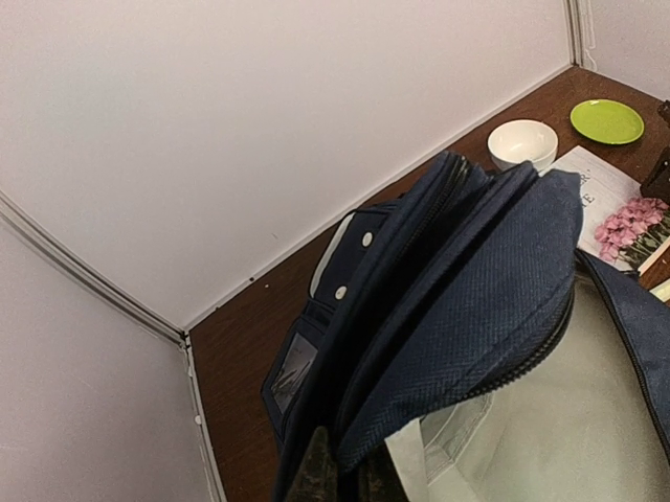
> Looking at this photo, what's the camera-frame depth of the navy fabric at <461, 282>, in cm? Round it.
Its depth is about 8 centimetres.
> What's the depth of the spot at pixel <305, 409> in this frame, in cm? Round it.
Roughly 9 centimetres.
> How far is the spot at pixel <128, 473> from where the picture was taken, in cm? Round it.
36 centimetres.
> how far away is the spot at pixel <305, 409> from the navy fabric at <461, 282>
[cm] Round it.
Approximately 6 centimetres.
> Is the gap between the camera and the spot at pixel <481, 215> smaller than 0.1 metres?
yes
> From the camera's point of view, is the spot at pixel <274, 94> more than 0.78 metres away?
no
